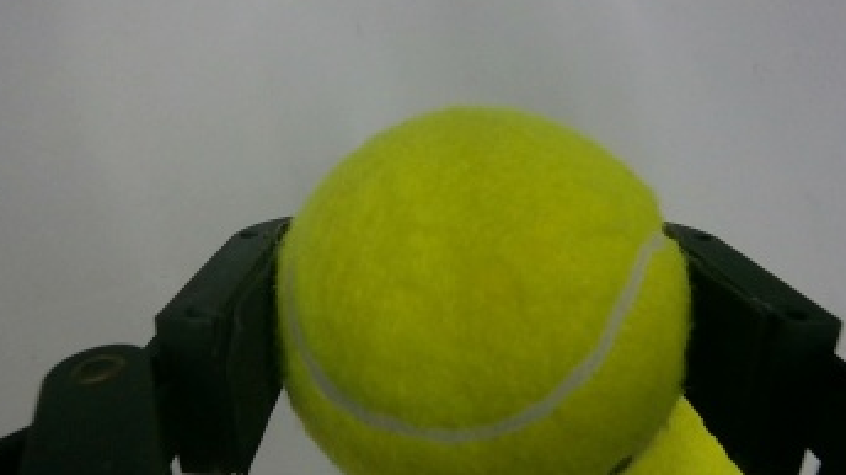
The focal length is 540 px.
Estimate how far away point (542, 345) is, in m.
0.066
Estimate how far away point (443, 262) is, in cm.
7.0
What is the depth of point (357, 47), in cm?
18.5
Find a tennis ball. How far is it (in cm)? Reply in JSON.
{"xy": [485, 291], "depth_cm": 6.9}
